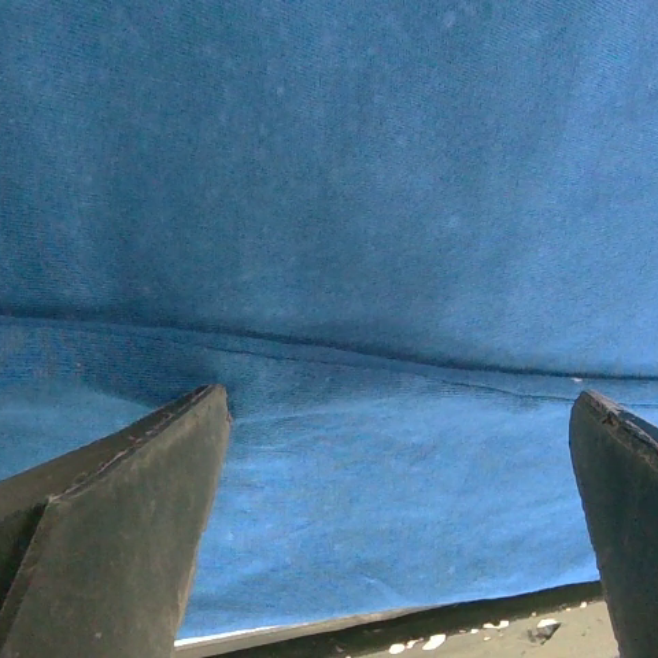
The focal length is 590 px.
depth of the blue cloth at (x=380, y=211) ... 153 millimeters
lateral gap to the blue cloth at (x=380, y=211) ... left: 3 millimeters
